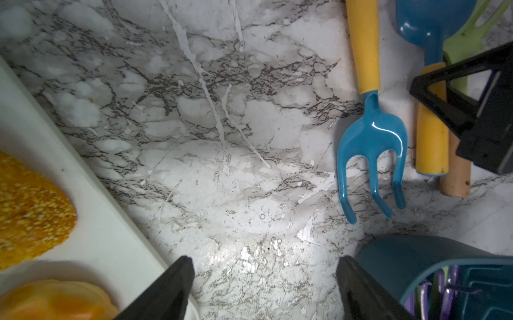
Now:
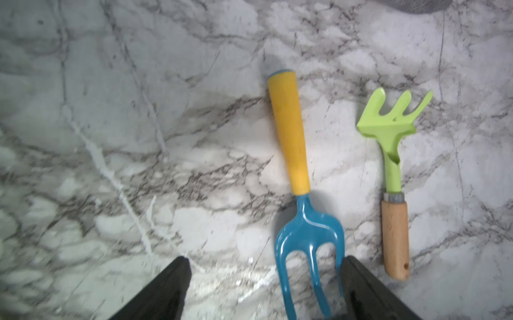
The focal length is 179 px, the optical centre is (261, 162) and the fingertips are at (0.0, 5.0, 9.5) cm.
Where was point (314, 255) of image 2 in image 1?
[375, 162]
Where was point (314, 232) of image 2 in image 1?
[378, 137]
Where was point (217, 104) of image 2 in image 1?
out of view
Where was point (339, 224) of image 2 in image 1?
[403, 130]
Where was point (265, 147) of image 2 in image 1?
[333, 49]
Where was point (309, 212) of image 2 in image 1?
[375, 115]
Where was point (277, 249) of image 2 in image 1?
[339, 152]
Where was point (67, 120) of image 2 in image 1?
out of view
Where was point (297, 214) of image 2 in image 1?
[363, 115]
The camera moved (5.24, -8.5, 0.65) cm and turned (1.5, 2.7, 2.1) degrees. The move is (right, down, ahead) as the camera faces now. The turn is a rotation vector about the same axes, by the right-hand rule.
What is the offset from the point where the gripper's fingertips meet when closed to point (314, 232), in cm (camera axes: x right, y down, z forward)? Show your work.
Match in image 1: (378, 137)
Lens distortion: small
With the camera's turn undone = (378, 137) rotated by (-1.5, -2.7, -2.1) degrees = (365, 138)
Shift in y = 138 - 232 = -94 px
Pixels from centre = 138 - 162 = -24 px
Depth = (focal length * move down - pixels from centre * move ahead) / shift = (179 * (-8.5) - (-24) * 0.65) / (-94) = (-1521.5 - (-15.6)) / (-94) = -1505.9 / (-94) = 16.0 cm
Right of the camera ≈ 4.7 cm
Down from the camera ≈ 5.8 cm
Offset = (right, down, depth) - fingertips = (4.7, 5.8, 16.0) - (0.0, 5.0, 9.5) = (4.7, 0.8, 6.5) cm
Between the fingers? no
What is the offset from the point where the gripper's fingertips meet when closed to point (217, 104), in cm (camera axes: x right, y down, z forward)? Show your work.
Match in image 1: out of view, so can't triangulate
Depth ≈ 15.5 cm
Right of the camera ≈ -3.8 cm
Down from the camera ≈ -4.7 cm
Offset = (right, down, depth) - fingertips = (-3.8, -4.7, 15.5) - (0.0, 5.0, 9.5) = (-3.8, -9.7, 6.0) cm
Between the fingers? no
